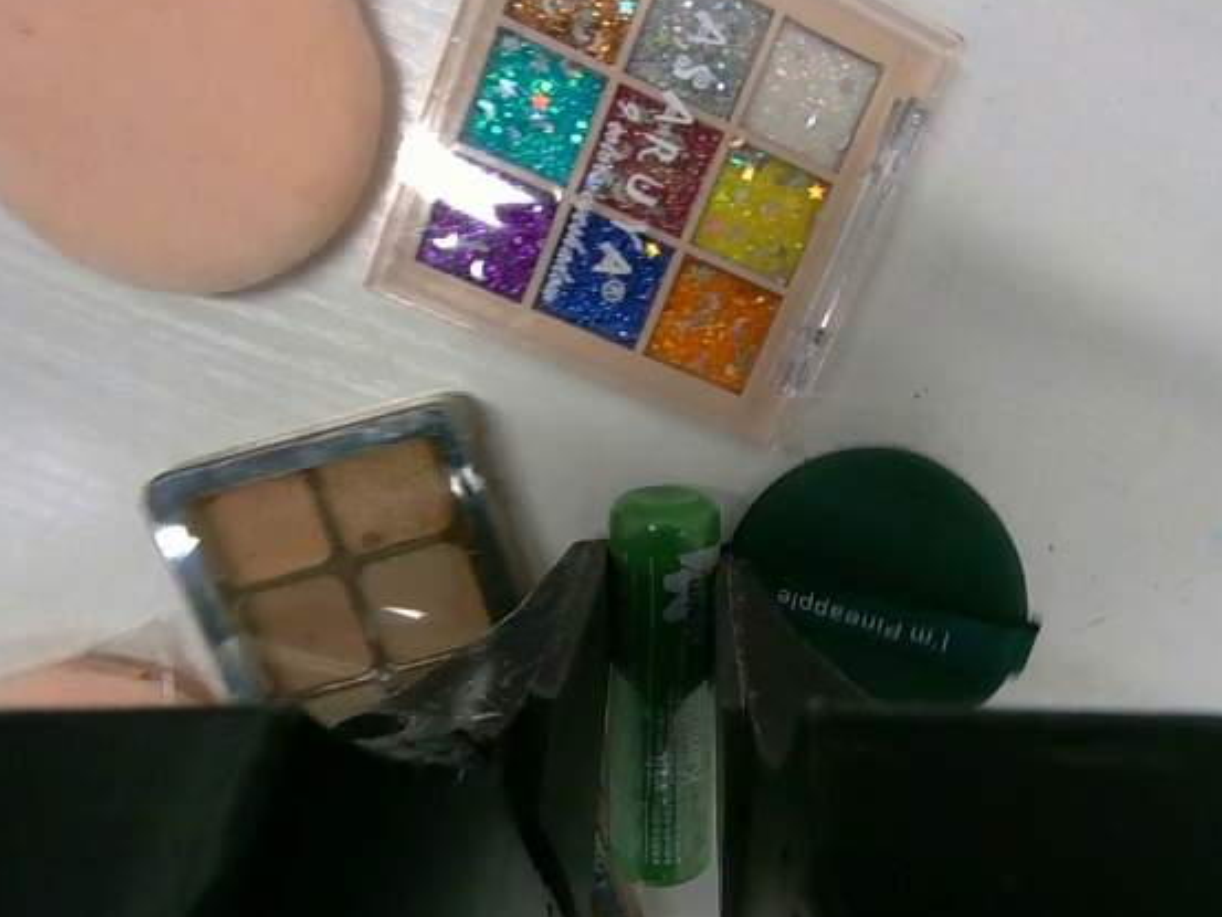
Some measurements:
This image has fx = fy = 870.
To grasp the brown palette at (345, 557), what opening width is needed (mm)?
Maybe 55 millimeters.
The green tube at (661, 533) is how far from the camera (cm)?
Maybe 13.3 centimeters.
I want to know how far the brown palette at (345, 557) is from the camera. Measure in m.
The camera is 0.144 meters from the brown palette at (345, 557).
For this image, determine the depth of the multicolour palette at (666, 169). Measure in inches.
Roughly 5.3 inches from the viewpoint.
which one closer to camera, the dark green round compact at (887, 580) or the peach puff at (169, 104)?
It's the peach puff.
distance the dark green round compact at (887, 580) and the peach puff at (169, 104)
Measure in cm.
That's roughly 13.4 centimeters.
